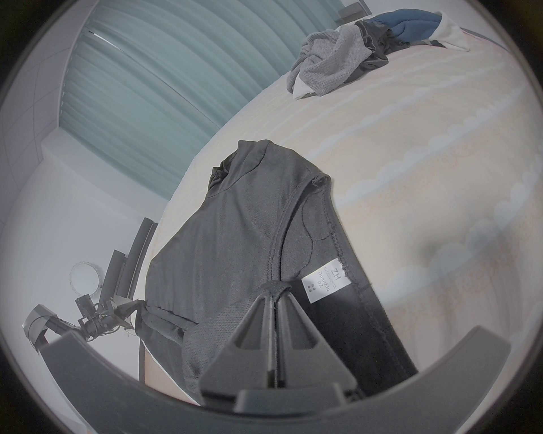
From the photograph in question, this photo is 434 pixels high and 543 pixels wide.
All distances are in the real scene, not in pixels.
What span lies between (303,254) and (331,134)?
0.145 meters

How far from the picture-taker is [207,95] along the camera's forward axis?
1.065 m

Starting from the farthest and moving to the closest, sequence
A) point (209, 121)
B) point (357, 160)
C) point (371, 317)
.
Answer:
point (209, 121) > point (357, 160) > point (371, 317)

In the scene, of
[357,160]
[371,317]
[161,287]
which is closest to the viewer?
[371,317]

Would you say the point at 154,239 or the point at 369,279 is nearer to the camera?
the point at 369,279

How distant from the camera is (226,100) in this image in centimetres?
112.0

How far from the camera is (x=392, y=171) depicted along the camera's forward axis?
9.3cm

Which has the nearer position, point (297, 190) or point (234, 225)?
point (297, 190)

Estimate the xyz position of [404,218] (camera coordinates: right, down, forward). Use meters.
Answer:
(0.088, 0.001, 0.076)

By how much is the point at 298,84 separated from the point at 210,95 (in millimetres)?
1332

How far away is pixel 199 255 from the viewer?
8.58 inches

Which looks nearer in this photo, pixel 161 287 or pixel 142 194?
pixel 161 287

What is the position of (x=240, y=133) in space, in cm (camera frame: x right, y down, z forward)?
(-10.3, -28.4, 45.6)

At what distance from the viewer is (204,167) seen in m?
0.575

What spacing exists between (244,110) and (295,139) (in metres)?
0.848

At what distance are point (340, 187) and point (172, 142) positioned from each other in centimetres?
196.6

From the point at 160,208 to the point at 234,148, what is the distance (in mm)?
2367

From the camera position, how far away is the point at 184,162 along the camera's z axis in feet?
5.406

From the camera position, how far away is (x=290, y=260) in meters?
0.117

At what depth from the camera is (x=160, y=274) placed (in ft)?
1.026

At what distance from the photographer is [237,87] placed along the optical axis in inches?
40.83

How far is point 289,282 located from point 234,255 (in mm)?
80

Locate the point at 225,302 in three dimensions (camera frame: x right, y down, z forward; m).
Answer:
(-0.047, 0.088, 0.135)
